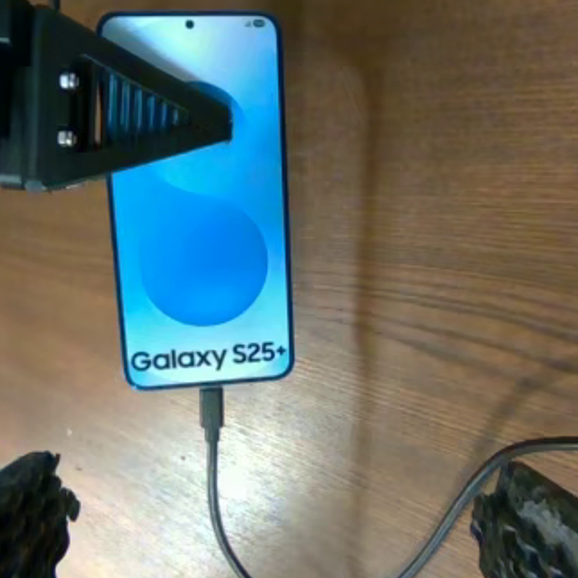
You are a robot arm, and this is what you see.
The TCP must translate sideways to align with the phone at (200, 203), by 34 millimetres to the left.
The fingertips would come level with the phone at (200, 203) after a forward move of 162 millimetres.
